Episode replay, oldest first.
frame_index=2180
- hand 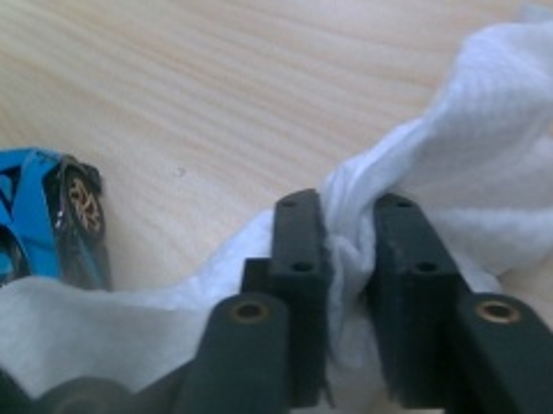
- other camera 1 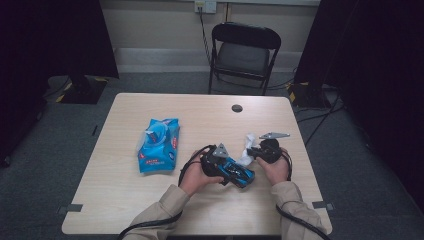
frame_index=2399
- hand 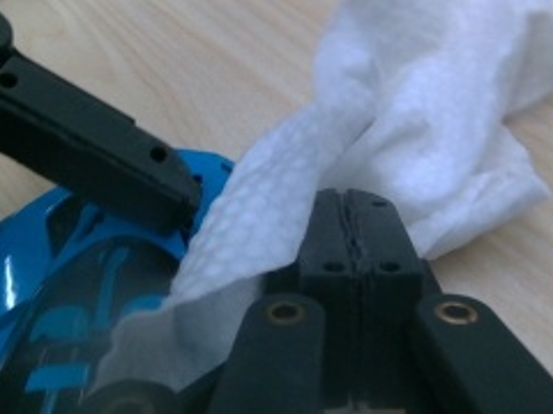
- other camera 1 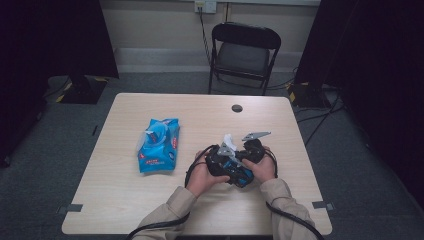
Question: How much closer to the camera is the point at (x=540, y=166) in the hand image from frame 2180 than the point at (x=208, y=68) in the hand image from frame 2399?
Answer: 55 millimeters

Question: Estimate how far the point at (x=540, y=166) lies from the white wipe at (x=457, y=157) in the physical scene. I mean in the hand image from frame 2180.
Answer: roughly 20 millimeters

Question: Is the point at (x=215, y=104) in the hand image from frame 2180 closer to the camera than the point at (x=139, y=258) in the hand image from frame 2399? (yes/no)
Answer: no

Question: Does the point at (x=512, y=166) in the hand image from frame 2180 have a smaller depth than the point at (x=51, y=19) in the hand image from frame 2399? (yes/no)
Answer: yes

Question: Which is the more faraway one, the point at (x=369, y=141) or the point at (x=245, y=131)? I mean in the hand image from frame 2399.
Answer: the point at (x=245, y=131)

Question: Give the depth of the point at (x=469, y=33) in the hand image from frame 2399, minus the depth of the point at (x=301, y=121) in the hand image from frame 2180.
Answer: -41 millimeters

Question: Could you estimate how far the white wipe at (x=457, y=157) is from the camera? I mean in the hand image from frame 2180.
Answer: roughly 107 millimeters

